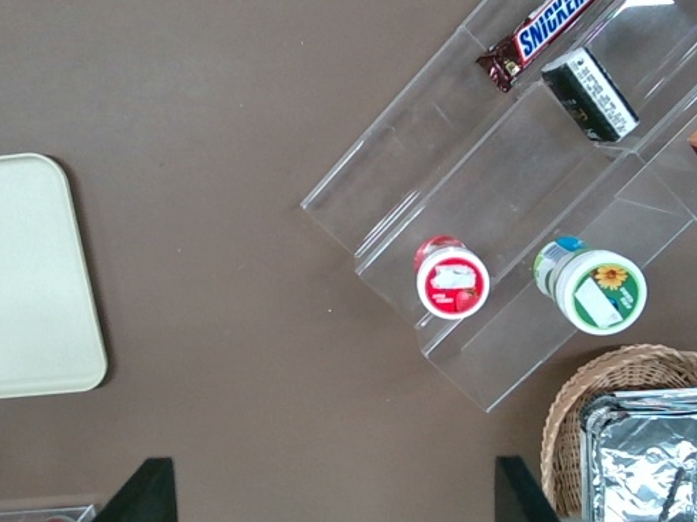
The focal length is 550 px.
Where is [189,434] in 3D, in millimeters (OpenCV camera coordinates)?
(-185, 204, 644)

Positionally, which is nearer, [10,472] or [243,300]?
[243,300]

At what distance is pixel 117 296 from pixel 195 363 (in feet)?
0.371

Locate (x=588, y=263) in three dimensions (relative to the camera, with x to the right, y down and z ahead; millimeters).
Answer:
(154, 2, 346)

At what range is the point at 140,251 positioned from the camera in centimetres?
60.2

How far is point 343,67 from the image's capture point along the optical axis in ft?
1.806

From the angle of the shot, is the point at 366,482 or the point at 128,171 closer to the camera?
the point at 128,171

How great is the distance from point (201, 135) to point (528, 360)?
38.9 centimetres

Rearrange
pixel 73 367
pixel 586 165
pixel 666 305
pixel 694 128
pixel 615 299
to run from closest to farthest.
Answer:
pixel 615 299
pixel 694 128
pixel 586 165
pixel 666 305
pixel 73 367

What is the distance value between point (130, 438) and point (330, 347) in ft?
0.871

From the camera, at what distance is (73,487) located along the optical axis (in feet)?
2.192

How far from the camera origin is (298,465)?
645 millimetres

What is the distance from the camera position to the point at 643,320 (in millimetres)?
586

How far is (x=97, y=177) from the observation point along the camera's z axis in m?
0.588

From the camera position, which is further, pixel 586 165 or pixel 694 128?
pixel 586 165

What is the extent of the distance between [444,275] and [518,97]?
21.3 centimetres

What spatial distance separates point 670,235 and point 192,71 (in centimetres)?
46.6

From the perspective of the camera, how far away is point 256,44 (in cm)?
55.1

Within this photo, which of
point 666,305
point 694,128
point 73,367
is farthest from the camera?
point 73,367

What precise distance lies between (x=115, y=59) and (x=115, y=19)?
3.8cm

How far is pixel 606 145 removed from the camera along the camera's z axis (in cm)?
45.5

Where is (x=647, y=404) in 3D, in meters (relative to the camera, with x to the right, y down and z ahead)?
(0.304, 0.146, 0.538)

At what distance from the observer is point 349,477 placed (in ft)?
2.115
